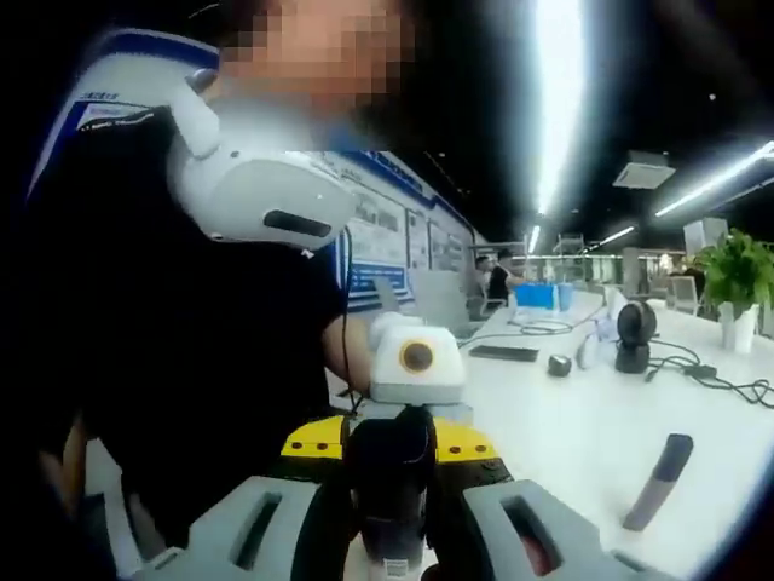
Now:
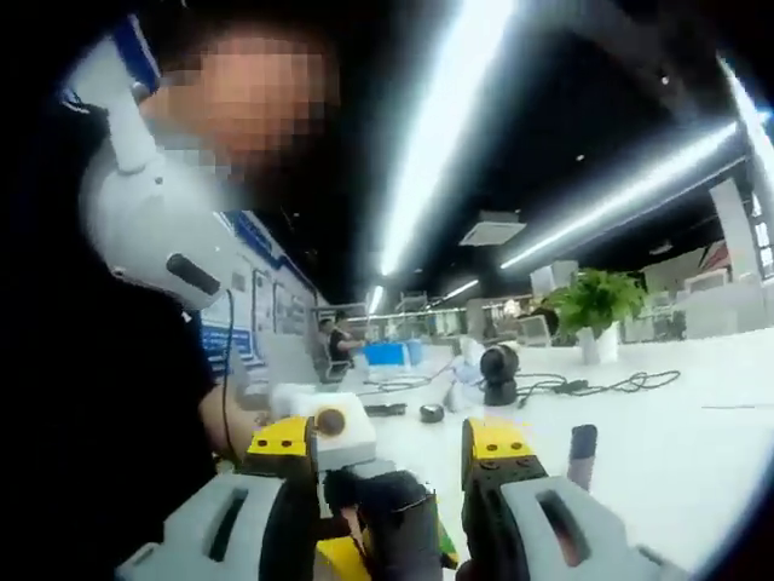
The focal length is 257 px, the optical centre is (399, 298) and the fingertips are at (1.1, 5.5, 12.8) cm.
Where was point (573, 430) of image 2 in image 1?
[669, 438]
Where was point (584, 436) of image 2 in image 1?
[675, 452]
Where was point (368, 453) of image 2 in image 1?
[452, 395]
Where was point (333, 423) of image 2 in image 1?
[420, 357]
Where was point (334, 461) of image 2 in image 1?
[415, 397]
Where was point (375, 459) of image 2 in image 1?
[458, 403]
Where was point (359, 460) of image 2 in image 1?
[441, 401]
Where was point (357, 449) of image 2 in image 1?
[441, 389]
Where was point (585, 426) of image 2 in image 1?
[682, 438]
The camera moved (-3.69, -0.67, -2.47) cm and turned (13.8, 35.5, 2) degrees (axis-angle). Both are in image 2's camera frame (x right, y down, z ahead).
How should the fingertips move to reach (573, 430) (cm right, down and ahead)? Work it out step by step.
In image 1: (669, 438)
Lens distortion: too large to triangulate
Depth: about 16.5 cm
Right of the camera: about 15.4 cm
Down from the camera: about 11.6 cm
From the fingertips = (right, down, depth) - fingertips = (15.4, 11.6, 16.5) - (1.1, 5.5, 12.8) = (14.3, 6.1, 3.7) cm
Between the fingers? no
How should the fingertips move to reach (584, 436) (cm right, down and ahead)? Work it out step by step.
In image 1: (675, 452)
Lens distortion: too large to triangulate
Depth: about 15.2 cm
Right of the camera: about 15.8 cm
Down from the camera: about 11.8 cm
From the fingertips = (right, down, depth) - fingertips = (15.8, 11.8, 15.2) - (1.1, 5.5, 12.8) = (14.7, 6.3, 2.4) cm
Between the fingers? no
